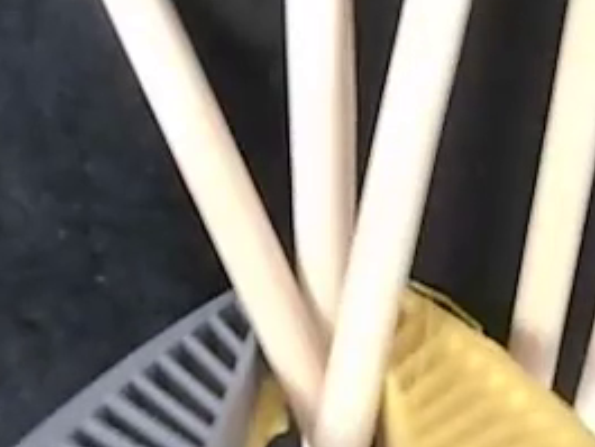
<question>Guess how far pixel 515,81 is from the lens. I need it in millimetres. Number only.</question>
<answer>117</answer>
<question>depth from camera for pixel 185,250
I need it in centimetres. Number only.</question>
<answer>12.8</answer>
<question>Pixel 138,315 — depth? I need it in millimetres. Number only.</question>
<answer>132</answer>
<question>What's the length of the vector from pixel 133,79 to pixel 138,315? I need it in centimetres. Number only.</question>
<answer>3.1</answer>
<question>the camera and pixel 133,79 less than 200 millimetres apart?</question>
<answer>yep</answer>
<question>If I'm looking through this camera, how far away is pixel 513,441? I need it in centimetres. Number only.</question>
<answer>10.1</answer>
